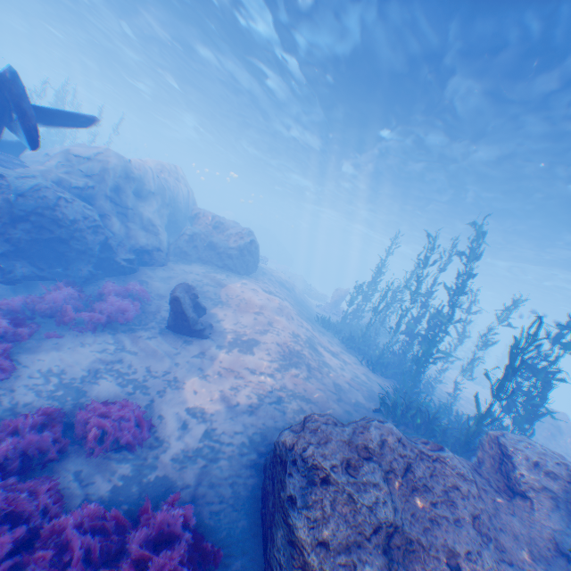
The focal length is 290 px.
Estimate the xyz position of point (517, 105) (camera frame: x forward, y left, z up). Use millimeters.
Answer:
(11664, -9495, 7345)

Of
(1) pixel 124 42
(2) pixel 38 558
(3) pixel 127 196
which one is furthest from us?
(1) pixel 124 42

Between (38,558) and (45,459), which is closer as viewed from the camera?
(38,558)

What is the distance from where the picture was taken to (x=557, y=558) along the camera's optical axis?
4.73 metres

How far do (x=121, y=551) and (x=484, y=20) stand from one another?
53.4 feet

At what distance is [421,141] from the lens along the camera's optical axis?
55.7 ft

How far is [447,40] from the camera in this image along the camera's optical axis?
34.3ft

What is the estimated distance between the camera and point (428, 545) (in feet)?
14.7

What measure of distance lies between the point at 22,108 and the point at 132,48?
72.3ft

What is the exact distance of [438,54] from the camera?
1116cm

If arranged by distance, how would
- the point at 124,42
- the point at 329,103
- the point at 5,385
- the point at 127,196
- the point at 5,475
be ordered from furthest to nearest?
the point at 124,42 > the point at 329,103 > the point at 127,196 > the point at 5,385 > the point at 5,475

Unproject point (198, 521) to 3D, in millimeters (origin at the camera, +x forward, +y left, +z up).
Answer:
(5078, 1547, -4197)

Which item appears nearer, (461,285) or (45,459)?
(45,459)

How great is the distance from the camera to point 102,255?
12078 millimetres

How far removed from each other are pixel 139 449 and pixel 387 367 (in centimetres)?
1133

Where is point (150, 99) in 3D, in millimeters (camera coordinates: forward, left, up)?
(33688, 15949, 21950)

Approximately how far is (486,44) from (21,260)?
17.9 meters

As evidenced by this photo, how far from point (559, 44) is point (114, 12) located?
2488cm

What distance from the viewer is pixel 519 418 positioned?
8508mm

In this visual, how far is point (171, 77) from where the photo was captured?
2483 cm

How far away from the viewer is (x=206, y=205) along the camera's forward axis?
195 ft

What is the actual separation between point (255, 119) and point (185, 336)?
2224 centimetres

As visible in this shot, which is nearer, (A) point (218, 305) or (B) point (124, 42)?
(A) point (218, 305)
